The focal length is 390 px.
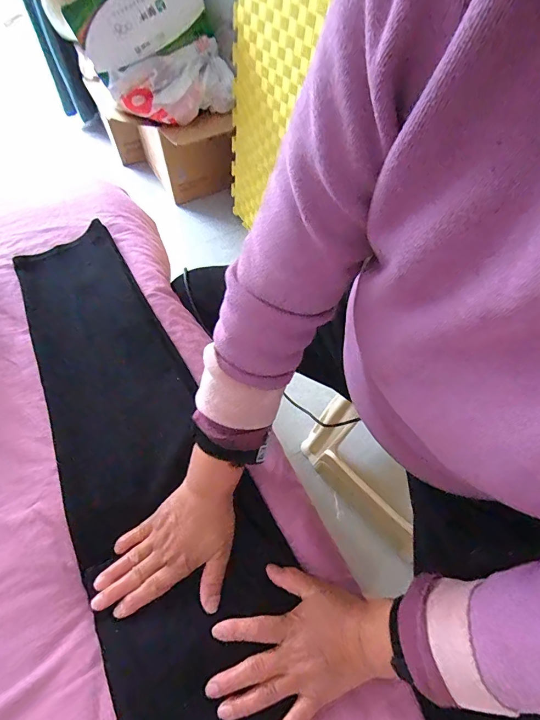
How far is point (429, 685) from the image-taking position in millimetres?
303

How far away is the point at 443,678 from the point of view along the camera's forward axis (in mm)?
295

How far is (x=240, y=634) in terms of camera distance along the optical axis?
384 millimetres

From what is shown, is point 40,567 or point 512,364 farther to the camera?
point 40,567

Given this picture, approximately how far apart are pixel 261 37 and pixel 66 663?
4.044ft

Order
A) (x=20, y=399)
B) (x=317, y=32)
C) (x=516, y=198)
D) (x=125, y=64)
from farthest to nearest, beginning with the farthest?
(x=125, y=64) > (x=317, y=32) > (x=20, y=399) > (x=516, y=198)

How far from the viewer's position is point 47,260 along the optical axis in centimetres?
61.0

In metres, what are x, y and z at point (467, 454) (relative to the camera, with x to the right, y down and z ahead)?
(0.139, 0.066, 0.272)

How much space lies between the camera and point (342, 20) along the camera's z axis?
0.189 m

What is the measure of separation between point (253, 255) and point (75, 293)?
14.80 inches

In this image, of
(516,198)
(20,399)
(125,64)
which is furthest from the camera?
(125,64)

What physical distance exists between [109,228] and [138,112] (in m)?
0.711

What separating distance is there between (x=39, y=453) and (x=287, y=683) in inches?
14.53

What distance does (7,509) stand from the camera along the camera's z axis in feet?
1.447

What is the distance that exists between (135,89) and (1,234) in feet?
2.395

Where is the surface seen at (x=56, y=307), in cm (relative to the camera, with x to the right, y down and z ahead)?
(-30.9, -7.7, 56.2)

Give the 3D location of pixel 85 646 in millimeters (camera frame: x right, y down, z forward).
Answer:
(-186, 289, 390)

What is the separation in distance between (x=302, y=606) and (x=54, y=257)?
0.602m

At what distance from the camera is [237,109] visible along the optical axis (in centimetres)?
113.2

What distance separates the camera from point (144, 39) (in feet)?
3.428

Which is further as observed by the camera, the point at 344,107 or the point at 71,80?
the point at 71,80

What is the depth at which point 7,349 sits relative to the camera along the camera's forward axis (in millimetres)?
545
